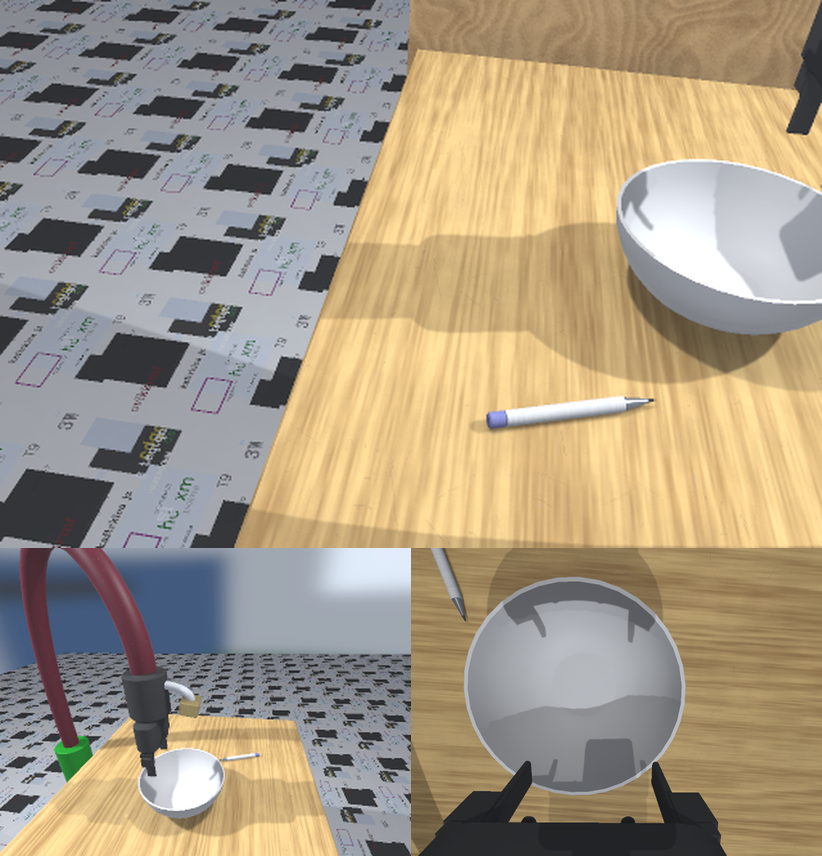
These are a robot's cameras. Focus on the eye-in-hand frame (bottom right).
Input: How long is a straight line from the fingertips to the pen seen at (444, 568)? Answer in a sentence.
Output: That's about 23.9 cm.
